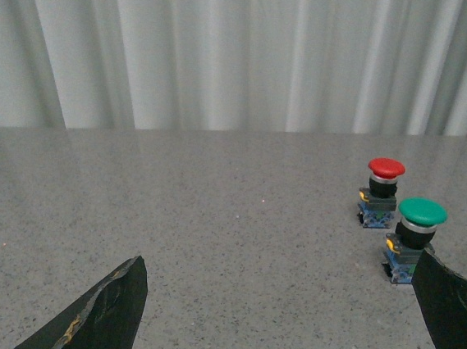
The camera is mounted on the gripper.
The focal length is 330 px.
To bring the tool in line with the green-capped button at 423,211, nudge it right.
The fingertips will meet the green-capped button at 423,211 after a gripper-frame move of 5.5 inches to the right, 3.2 inches down and 5.9 inches forward.
